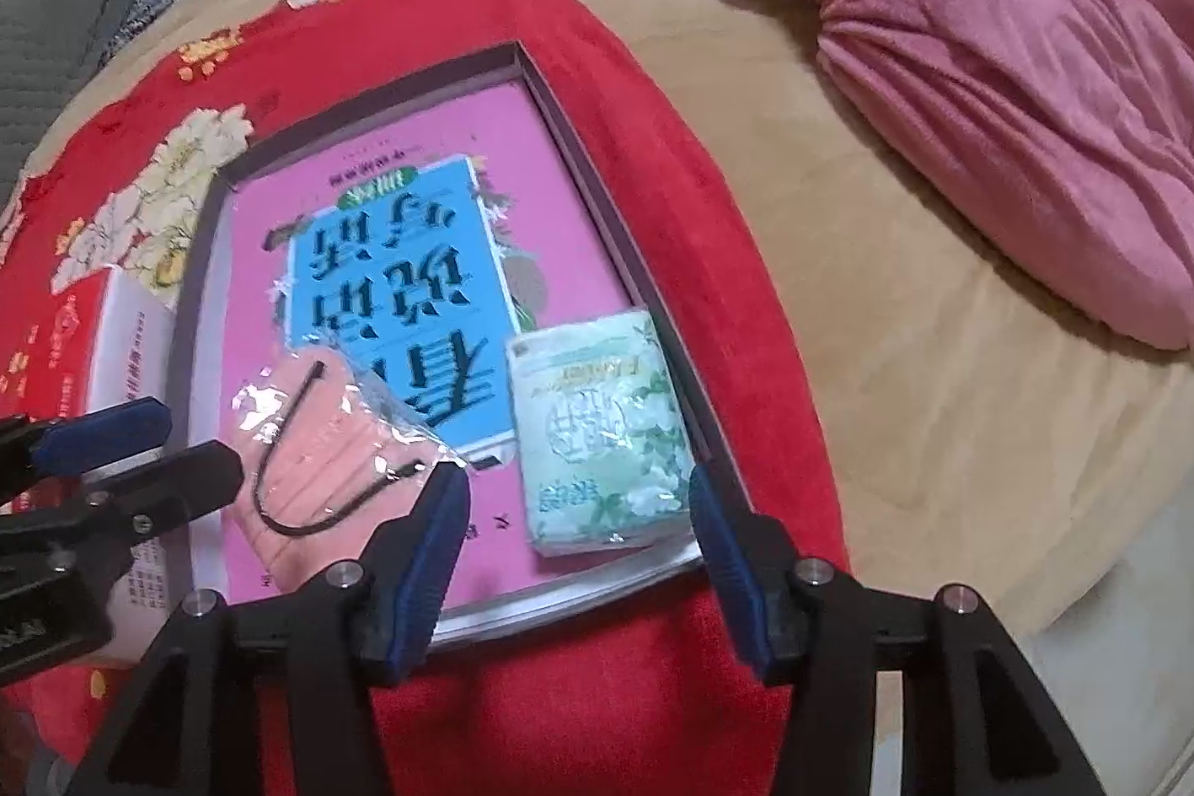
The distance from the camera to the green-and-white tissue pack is 0.15 m.
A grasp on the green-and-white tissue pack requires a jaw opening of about 0.05 m.
